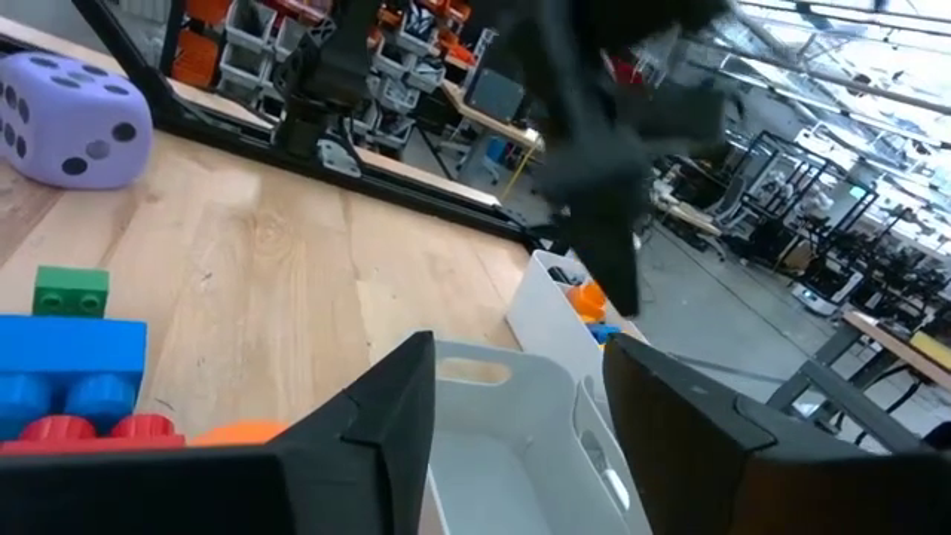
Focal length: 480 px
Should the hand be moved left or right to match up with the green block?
left
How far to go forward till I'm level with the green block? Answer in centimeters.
about 14.4 centimeters
